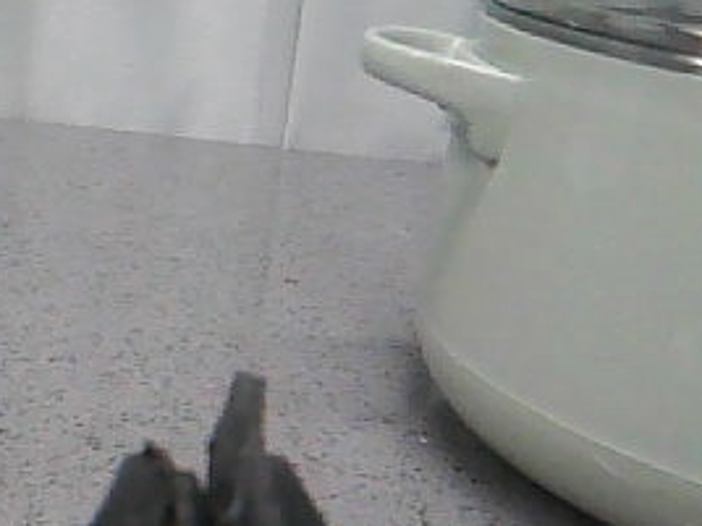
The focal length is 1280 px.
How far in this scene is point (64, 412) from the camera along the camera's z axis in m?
0.39

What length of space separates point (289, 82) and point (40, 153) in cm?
16.6

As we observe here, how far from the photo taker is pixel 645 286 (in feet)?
1.05

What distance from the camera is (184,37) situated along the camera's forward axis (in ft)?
2.51

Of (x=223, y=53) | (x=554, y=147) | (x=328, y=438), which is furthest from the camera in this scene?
(x=223, y=53)

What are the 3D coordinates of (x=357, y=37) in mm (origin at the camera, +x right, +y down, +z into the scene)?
(4, -135, 772)

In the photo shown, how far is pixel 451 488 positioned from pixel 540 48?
0.13 metres

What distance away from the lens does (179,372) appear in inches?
16.86

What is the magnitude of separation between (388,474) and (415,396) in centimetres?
6.3

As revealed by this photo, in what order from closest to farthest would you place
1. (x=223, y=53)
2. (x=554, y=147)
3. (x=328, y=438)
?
(x=554, y=147) < (x=328, y=438) < (x=223, y=53)

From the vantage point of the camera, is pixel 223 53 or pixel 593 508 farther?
pixel 223 53

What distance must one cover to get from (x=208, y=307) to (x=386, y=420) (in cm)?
10.8

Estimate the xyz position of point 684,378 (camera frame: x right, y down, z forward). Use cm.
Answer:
(7.9, 2.7, 31.7)

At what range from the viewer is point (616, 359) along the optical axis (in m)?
0.33

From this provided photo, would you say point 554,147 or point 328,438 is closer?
point 554,147

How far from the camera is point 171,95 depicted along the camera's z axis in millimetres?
775

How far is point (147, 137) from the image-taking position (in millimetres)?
770

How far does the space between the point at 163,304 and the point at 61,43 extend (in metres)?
0.32

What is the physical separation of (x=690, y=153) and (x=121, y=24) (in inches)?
20.06

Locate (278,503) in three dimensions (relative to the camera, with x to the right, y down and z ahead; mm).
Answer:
(-6, 21, 111)

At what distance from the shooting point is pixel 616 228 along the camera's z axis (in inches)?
12.76

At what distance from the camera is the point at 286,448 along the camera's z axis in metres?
0.39
